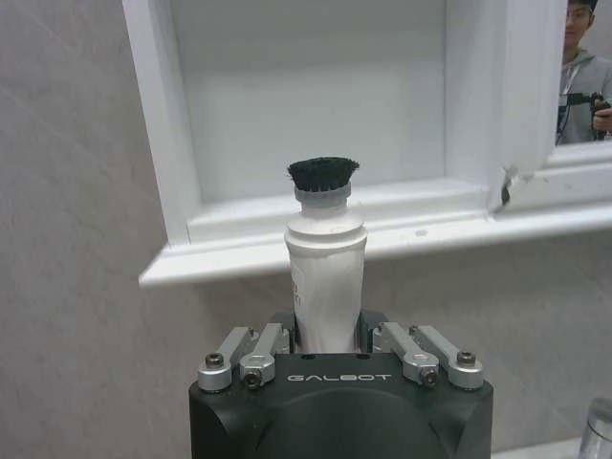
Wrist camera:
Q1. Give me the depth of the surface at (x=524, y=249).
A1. The depth is 45.8 centimetres.

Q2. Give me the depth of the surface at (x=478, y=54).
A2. The depth is 32.1 centimetres.

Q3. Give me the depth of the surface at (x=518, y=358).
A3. The depth is 49.9 centimetres.

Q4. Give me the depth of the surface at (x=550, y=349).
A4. The depth is 50.1 centimetres.

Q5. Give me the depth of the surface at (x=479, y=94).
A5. The depth is 32.5 centimetres.

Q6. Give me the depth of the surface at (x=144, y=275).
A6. The depth is 28.2 centimetres.

